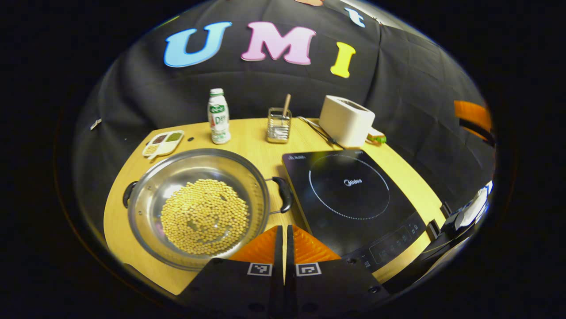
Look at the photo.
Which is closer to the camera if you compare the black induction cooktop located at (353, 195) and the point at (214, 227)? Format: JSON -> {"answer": "point at (214, 227)"}
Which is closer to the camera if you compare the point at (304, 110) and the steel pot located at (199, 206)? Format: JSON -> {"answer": "steel pot located at (199, 206)"}
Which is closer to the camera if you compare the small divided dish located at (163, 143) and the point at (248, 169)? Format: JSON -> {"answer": "point at (248, 169)"}
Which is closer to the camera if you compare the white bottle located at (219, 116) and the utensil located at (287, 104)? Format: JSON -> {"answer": "white bottle"}
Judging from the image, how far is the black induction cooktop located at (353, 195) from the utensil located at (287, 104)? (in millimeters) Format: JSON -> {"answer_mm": 395}
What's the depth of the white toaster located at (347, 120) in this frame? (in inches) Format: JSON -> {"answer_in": 16.2}
